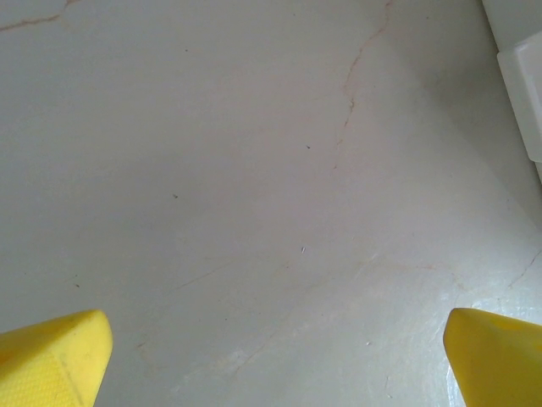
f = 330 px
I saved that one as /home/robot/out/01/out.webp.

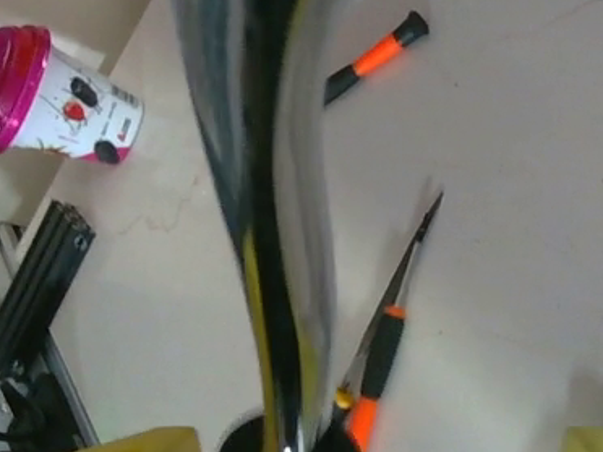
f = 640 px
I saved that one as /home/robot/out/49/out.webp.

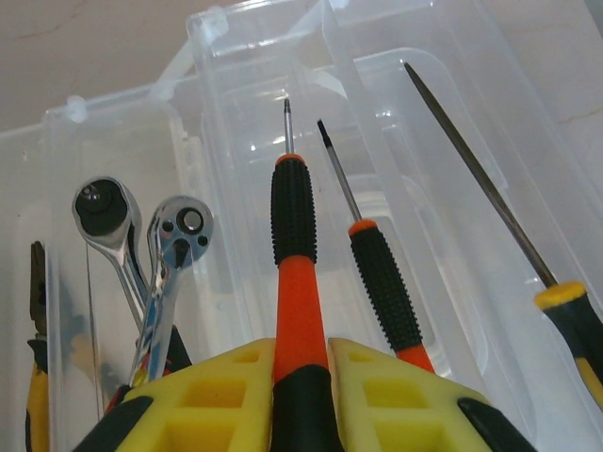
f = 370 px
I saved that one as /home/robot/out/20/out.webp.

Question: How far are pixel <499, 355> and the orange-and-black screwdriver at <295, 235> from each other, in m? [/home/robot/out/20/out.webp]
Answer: approx 0.19 meters

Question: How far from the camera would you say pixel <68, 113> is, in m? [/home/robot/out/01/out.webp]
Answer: The camera is 0.12 meters from pixel <68, 113>.

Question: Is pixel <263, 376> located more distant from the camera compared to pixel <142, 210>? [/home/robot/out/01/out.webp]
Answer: Yes.

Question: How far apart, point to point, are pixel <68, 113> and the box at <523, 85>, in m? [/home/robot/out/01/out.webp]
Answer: Around 0.17 meters, point to point.

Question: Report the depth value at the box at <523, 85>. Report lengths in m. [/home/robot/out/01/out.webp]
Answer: I'd say 0.12 meters.

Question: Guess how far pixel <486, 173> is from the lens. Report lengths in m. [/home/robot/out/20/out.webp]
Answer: The depth is 0.27 meters.

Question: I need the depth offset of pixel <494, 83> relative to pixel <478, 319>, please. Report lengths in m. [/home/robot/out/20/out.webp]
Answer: Pixel <494, 83> sits 0.06 meters further back.

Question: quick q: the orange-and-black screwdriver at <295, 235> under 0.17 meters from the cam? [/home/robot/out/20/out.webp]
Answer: Yes.

